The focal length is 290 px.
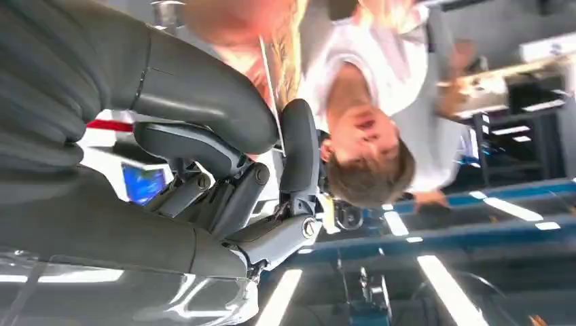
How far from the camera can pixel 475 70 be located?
7.513ft

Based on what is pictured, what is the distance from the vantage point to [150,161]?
1123 mm
